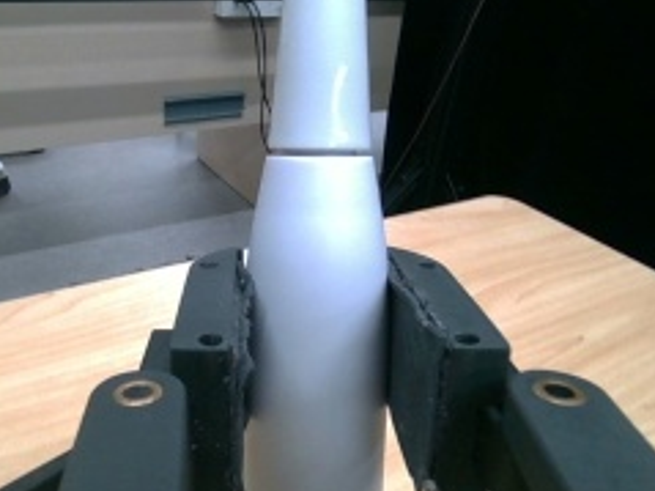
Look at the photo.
pale wooden bench position in the image ... (9, 72)
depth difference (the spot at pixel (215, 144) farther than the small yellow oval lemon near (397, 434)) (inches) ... Small yellow oval lemon not found.
